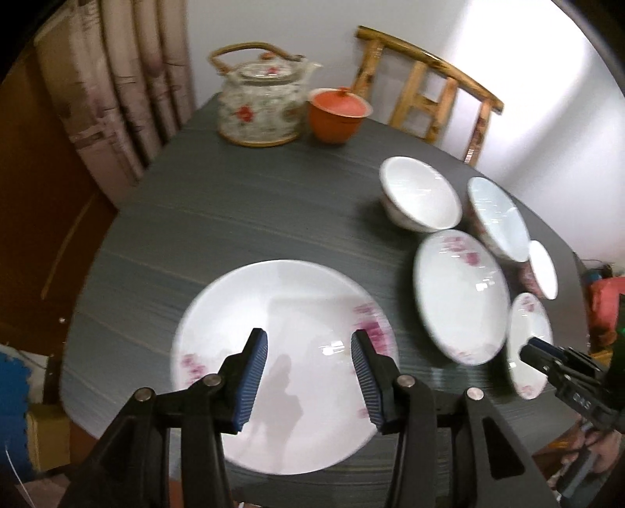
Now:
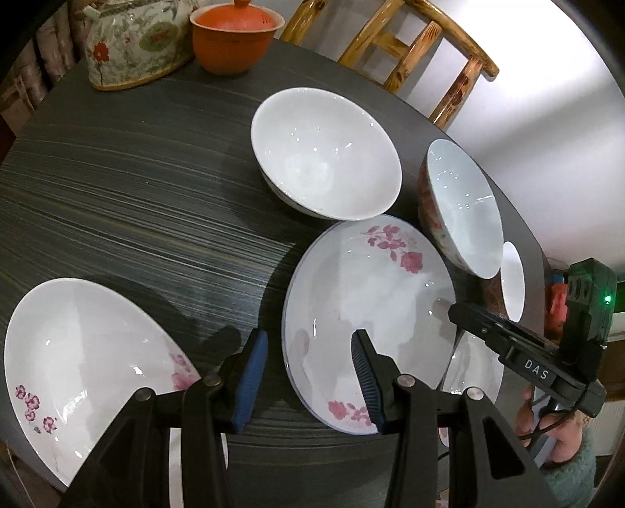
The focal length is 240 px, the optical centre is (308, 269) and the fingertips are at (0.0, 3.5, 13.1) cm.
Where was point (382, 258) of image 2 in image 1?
[454, 257]
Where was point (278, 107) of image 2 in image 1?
[389, 169]
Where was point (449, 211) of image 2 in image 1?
[489, 226]
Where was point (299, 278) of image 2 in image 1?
[417, 269]
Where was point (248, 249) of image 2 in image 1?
[382, 254]
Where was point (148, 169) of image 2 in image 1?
[302, 203]
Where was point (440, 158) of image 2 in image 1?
[477, 190]
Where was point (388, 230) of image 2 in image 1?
[454, 239]
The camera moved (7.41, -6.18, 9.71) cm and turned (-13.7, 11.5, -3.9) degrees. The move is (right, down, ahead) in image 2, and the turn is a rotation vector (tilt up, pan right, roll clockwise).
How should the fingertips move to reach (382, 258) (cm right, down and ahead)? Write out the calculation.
Match in image 1: (454, 257)
Lens distortion: large, but it mostly cancels out here
Corrected for the turn = (454, 257) rotated by (13.7, -11.5, 3.9) degrees = (400, 210)
Parallax in y = 210 - 258 = -48 px
Pixels from centre = 210 - 269 = -59 px
Depth = (focal length * move down - pixels from centre * move ahead) / parallax = (240 * (-6.18) - (-59) * 9.71) / (-48) = (-1483.2 - (-572.89)) / (-48) = -910.31 / (-48) = 19.0 cm
Right of the camera ~ 6.1 cm
Down from the camera ~ -0.9 cm
Offset = (right, down, depth) - fingertips = (6.1, -0.9, 19.0) - (0.0, 3.5, 13.1) = (6.1, -4.4, 5.9) cm
Between the fingers? no
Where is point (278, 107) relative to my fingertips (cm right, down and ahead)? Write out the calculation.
Match in image 1: (389, 169)
Lens distortion: too large to triangulate
Depth by eye ~ 13.5 cm
Right of the camera ~ -2.0 cm
Down from the camera ~ -10.9 cm
Offset = (right, down, depth) - fingertips = (-2.0, -10.9, 13.5) - (0.0, 3.5, 13.1) = (-2.0, -14.4, 0.4) cm
Between the fingers? no
